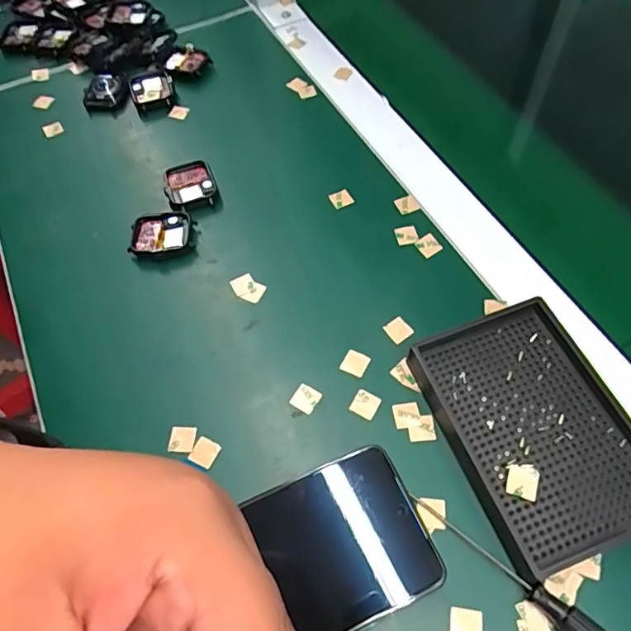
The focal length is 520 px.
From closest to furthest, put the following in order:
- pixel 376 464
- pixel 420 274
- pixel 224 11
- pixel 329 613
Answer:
pixel 329 613 → pixel 376 464 → pixel 420 274 → pixel 224 11

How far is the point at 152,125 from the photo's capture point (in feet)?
1.54

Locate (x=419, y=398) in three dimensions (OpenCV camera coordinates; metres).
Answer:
(0.064, 0.051, 0.319)

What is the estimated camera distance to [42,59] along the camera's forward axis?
0.52m

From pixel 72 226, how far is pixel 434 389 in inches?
11.80

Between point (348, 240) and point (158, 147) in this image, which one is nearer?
point (348, 240)

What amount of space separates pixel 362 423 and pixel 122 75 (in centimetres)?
40.0

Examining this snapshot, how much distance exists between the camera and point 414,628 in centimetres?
25.9

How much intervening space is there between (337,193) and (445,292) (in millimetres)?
120

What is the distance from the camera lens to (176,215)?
15.56 inches

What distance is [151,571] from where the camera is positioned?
0.407 feet

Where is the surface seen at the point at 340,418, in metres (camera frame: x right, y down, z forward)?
(0.015, 0.062, 0.317)

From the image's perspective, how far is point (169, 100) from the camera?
473mm

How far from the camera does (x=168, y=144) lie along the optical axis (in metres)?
0.45

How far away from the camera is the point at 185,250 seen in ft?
1.26

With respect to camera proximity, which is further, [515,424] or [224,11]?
[224,11]

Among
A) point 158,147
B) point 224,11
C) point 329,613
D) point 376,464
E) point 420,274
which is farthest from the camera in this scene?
point 224,11

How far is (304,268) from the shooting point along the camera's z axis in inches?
14.82

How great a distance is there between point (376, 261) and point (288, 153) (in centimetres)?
12.8

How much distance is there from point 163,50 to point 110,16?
87 millimetres

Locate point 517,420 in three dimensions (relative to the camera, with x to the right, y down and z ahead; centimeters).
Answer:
(11.4, 5.9, 29.4)

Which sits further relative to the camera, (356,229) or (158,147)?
(158,147)

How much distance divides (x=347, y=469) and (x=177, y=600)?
0.17 metres
